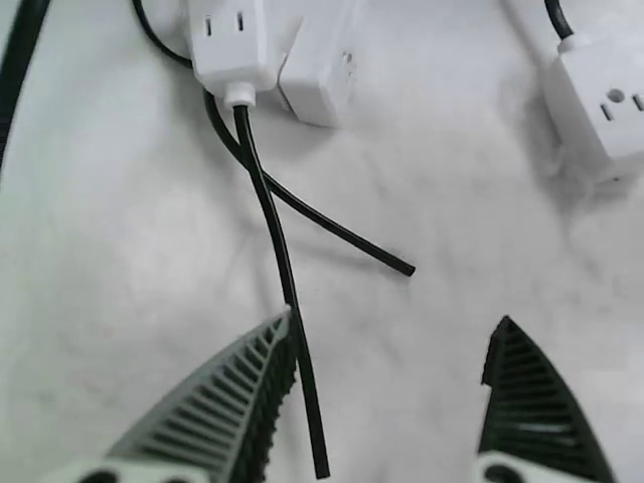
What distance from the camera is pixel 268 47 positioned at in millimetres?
158

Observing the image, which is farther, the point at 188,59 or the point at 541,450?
the point at 188,59

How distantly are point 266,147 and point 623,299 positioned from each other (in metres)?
0.14

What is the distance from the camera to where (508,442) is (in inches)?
3.31

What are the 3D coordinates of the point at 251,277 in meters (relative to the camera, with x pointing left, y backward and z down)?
(0.024, -0.174, 0.016)

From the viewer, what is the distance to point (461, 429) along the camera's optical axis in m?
0.16

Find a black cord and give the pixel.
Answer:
(277,253)

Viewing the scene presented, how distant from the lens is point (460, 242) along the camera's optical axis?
174mm

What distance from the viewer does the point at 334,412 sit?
16.3cm

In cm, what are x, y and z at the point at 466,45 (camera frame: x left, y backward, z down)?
(-6.2, -18.6, -7.7)

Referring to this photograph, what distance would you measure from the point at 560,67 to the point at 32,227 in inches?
8.15

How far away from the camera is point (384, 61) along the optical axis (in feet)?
0.63

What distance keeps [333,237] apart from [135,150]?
8.8cm

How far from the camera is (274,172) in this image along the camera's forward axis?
18.3 centimetres

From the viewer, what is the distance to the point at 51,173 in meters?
0.19

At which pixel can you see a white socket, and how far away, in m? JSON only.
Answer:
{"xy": [236, 41], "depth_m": 0.156}

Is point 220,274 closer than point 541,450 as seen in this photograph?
No

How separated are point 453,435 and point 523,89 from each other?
131mm
